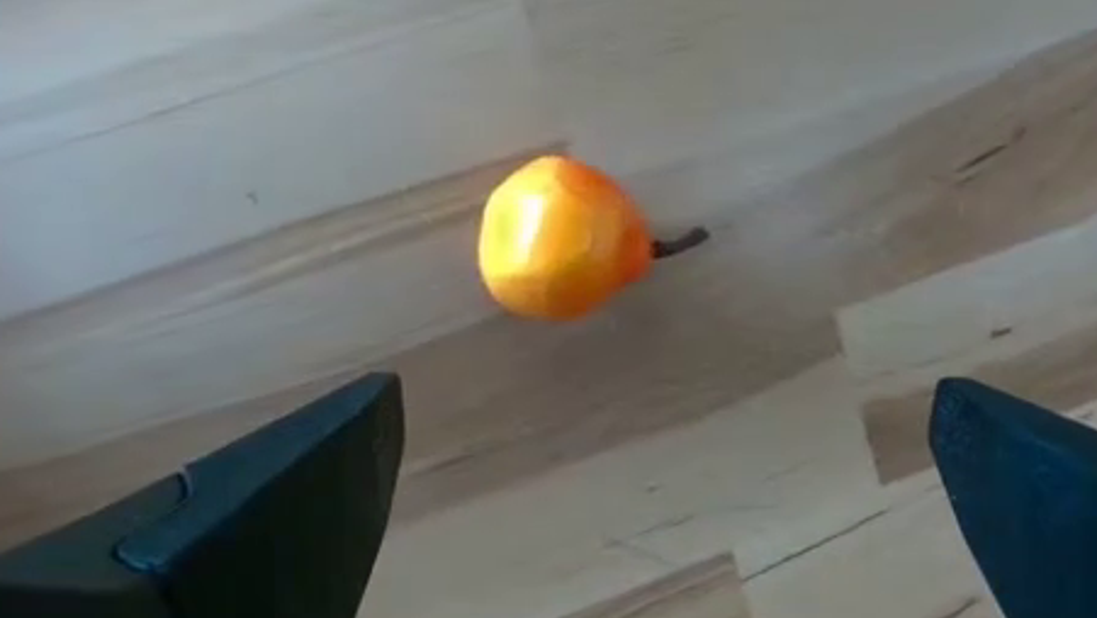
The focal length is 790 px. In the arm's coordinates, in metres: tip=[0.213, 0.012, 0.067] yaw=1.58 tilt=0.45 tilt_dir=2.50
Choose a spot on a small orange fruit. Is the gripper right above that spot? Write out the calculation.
Small orange fruit: at (565, 239)
Where the gripper would land: (555, 366)
Offset right in the image: about -0.004 m
Offset up in the image: about 0.026 m
Image right, in the arm's axes = (cos(yaw), sin(yaw)) = (cos(1.58), sin(1.58)) = (-0.009, 1.000)
Image up, in the arm's axes = (-sin(yaw), cos(yaw)) = (-1.000, -0.009)
Move = offset right * image right + offset up * image up = -0.004 * (-0.009, 1.000) + 0.026 * (-1.000, -0.009) = (-0.026, -0.004) m
New position = tip + move = (0.213, 0.012) + (-0.026, -0.004) = (0.187, 0.008) m
Length of the move = sqrt((-0.026)^2 + (-0.004)^2) = 0.026 m
Lined up (within 0.02 m)? 0.026 >= 0.02, so no
